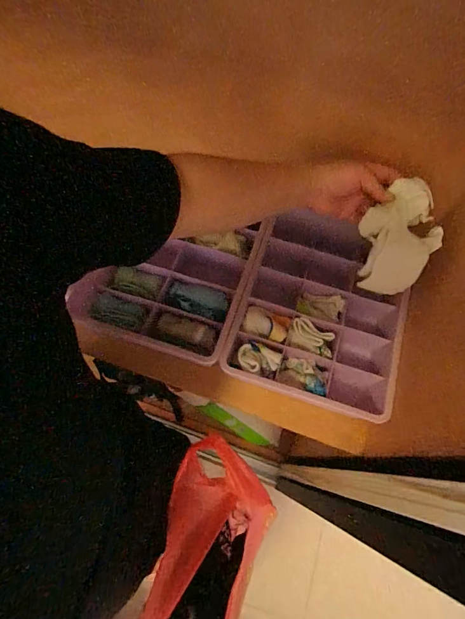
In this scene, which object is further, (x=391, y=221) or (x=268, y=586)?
(x=268, y=586)

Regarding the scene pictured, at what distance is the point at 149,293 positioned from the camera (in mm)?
547

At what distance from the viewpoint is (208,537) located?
55.0cm

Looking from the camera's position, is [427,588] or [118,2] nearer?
[118,2]

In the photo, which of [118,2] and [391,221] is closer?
[118,2]

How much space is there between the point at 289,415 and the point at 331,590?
35.01 inches

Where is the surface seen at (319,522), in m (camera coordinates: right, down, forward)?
(0.278, 0.685, 1.131)

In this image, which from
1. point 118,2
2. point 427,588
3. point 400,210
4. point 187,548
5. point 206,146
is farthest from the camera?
point 427,588

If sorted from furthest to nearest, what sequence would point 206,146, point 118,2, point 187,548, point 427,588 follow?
point 427,588 → point 187,548 → point 206,146 → point 118,2

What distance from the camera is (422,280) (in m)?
0.502

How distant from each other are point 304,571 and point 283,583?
0.075 m

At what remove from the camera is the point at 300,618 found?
1.046 meters

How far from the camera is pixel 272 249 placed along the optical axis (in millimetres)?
574

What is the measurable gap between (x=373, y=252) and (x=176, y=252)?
298 mm

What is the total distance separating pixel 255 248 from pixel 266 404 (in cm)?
24.9

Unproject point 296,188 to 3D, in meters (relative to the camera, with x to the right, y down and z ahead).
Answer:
(0.081, -0.154, 0.445)

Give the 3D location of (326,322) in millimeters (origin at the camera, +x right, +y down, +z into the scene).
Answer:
(141, 20, 531)

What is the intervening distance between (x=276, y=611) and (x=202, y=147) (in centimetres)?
128.8

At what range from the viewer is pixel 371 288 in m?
0.494

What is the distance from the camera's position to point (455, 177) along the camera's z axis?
0.434 m

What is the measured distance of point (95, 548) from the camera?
0.431 meters

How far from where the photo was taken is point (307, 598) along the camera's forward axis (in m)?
1.068

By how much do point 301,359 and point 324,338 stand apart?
4.6 cm
